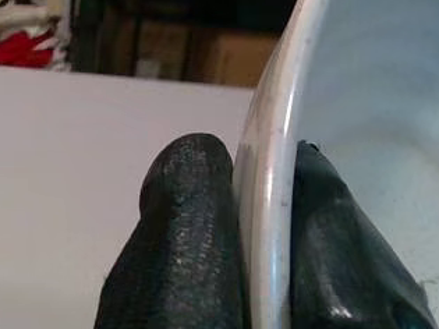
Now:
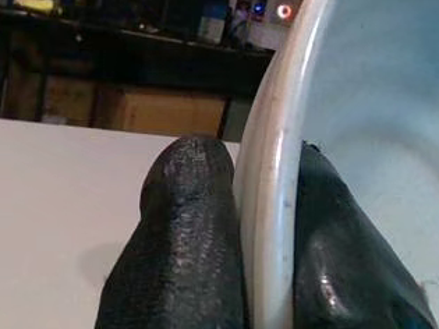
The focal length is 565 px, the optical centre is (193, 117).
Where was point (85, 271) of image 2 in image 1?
hidden
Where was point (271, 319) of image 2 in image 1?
moved
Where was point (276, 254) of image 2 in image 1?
moved
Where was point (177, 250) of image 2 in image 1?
on the gripper
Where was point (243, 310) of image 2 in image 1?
on the gripper
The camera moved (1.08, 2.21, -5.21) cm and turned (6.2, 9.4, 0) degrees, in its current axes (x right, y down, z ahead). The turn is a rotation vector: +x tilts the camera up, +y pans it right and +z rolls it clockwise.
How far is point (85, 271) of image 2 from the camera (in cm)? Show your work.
Same point in image 1: hidden, so can't triangulate
Estimated depth ≈ 43.1 cm
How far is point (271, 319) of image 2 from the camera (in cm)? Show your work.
Same point in image 1: it moved, so can't triangulate
Estimated depth ≈ 6.1 cm
